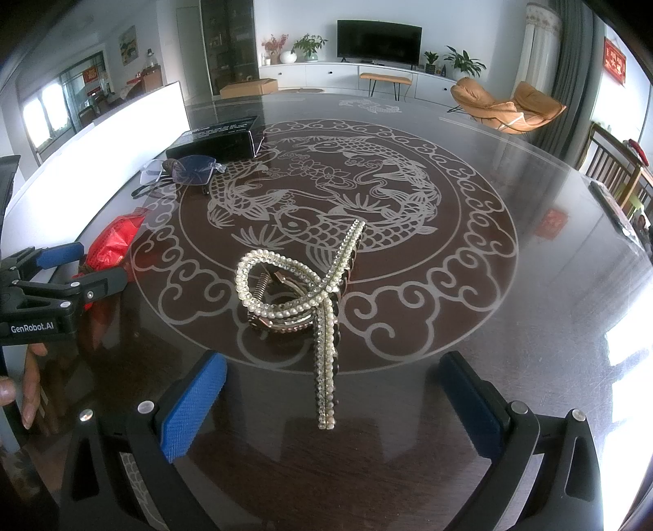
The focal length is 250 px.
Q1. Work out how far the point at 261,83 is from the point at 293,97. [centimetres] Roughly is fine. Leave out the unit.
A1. 239

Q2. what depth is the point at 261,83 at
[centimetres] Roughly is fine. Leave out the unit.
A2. 197

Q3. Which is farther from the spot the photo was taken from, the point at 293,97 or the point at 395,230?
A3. point at 293,97

